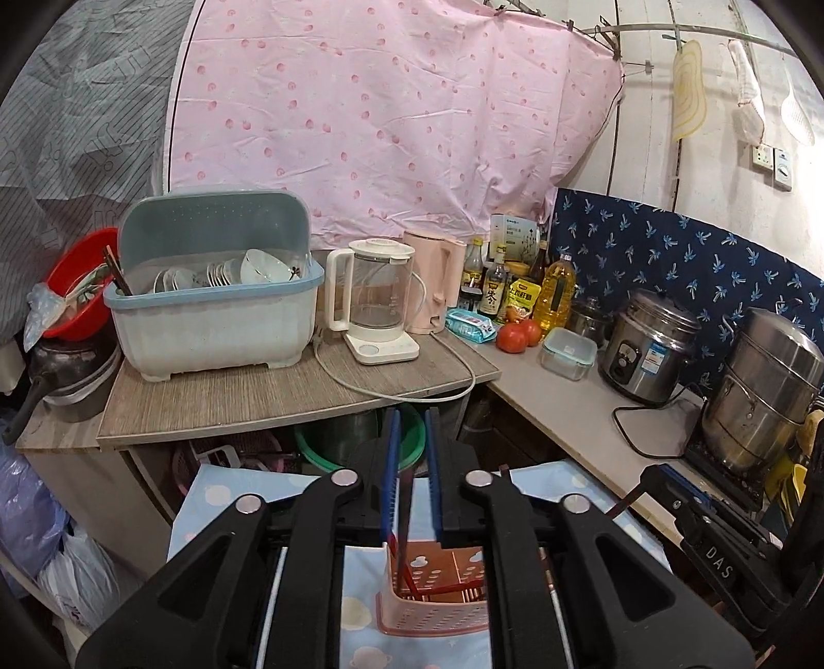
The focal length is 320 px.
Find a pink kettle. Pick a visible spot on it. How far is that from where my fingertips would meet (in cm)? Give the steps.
Where the fingertips would meet: at (412, 416), depth ≈ 13.1 cm
Pink kettle: at (433, 283), depth ≈ 73.9 cm
Forward = object depth - fingertip depth = 73.9 - 13.1 = 60.8 cm
Right of the fingertips ≈ 4.9 cm
Down from the fingertips ≈ -15.3 cm
Total distance = sqrt(forward^2 + right^2 + down^2) = sqrt(60.8^2 + 4.9^2 + (-15.3)^2) = 62.9 cm
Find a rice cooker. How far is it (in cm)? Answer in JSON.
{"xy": [644, 345], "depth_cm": 62.5}
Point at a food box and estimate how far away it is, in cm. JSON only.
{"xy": [567, 353], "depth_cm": 73.6}
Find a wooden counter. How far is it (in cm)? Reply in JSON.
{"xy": [258, 397], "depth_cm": 48.3}
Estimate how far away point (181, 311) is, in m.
0.395
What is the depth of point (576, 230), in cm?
106.0
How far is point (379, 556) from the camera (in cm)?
32.9
